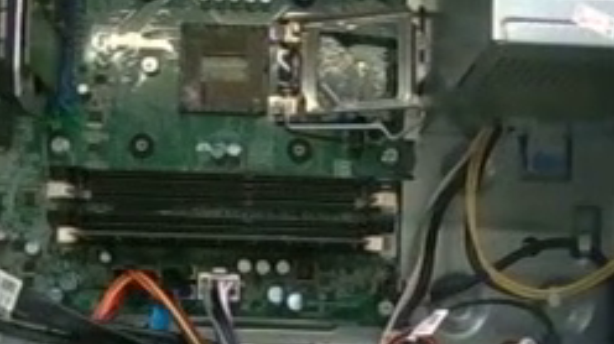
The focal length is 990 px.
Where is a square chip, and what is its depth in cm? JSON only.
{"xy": [224, 55], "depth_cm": 46.4}
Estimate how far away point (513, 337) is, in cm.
44.7
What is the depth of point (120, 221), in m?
0.455
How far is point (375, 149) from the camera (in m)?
0.466
